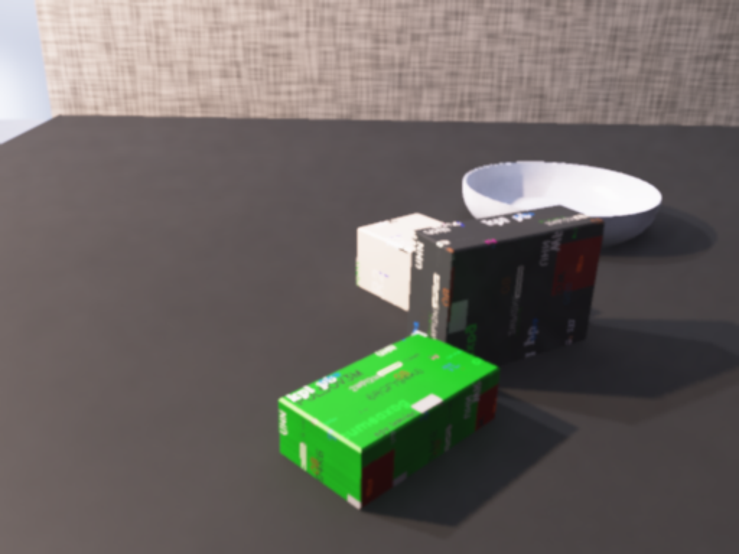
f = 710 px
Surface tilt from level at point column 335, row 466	90°
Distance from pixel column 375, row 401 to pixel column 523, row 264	3.8 inches
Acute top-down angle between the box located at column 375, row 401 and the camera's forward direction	44°
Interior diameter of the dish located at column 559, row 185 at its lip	5.1 inches
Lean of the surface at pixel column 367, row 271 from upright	0°
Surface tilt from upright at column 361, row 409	90°
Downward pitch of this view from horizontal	23°
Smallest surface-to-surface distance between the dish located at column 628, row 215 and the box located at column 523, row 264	3.5 inches
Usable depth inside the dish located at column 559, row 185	1.0 inches
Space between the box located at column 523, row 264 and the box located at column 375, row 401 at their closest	0.2 inches
